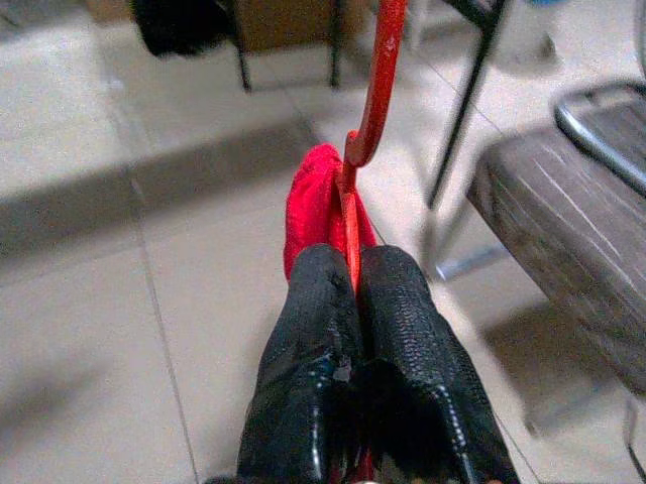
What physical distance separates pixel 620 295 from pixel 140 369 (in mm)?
825

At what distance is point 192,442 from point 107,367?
9.42 inches

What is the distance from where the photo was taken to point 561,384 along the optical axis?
0.798 meters

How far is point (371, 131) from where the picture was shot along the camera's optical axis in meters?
0.078

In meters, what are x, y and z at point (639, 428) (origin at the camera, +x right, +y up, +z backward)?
(0.597, -0.351, -0.758)

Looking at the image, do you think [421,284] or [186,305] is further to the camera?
[186,305]

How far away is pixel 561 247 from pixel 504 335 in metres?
0.375

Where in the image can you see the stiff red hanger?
[371,110]

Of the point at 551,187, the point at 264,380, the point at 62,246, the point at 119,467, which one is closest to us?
the point at 264,380

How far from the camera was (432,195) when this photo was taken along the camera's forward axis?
40.06 inches

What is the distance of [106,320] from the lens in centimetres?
87.8

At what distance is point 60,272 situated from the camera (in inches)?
36.89

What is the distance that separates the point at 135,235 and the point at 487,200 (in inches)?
31.51

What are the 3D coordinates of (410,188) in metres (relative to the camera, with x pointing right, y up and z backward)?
(0.237, 0.137, -1.073)

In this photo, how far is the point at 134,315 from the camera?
2.899 feet

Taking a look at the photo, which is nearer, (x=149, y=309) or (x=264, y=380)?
(x=264, y=380)

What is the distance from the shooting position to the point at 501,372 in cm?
80.9

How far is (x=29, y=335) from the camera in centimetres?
86.1
